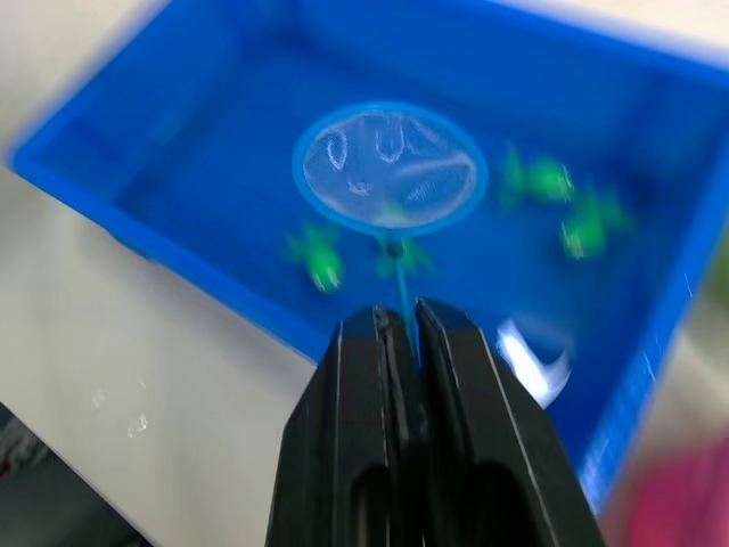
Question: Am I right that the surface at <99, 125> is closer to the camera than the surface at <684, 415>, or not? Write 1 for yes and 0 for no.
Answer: 0

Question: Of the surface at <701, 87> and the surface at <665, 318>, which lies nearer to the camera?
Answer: surface at <665, 318>

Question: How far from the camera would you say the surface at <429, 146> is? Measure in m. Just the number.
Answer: 0.211

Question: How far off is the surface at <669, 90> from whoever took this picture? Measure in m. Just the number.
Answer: 0.198

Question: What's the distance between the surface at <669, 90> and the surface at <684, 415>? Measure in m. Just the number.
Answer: 0.142

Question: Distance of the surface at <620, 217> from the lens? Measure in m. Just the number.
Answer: 0.218

